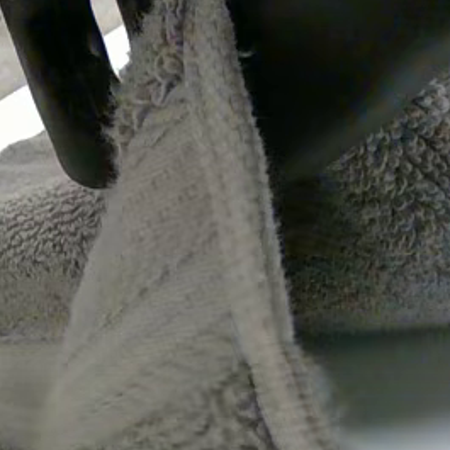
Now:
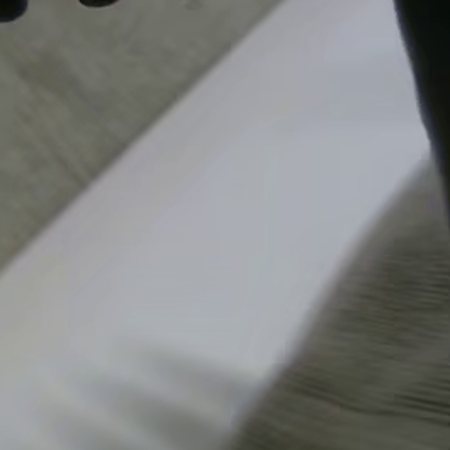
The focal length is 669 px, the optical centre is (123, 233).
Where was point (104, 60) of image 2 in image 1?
out of view
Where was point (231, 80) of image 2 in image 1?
[15, 107]
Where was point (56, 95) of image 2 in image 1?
out of view
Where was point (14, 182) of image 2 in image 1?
out of view
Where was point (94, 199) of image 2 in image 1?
out of view
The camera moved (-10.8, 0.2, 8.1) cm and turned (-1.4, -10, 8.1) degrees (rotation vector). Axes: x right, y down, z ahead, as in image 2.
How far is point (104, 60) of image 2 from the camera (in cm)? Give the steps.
In image 1: out of view, so can't triangulate
Depth ~ 62.6 cm
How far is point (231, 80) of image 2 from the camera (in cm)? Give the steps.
In image 1: (15, 107)
Lens distortion: small
Without the rotation = (15, 107) rotated by (1.4, 10, -8.1) degrees = (114, 100)
Disparity in x = 114 - 231 = -117 px
Pixels from centre = 114 - 123 = -9 px
Depth = (focal length * move right - pixels from centre * move ahead) / disparity = (669 * (-10.8) - (-9) * 8.1) / (-117) = (-7225.2 - (-72.9)) / (-117) = -7152.3 / (-117) = 61.1 cm
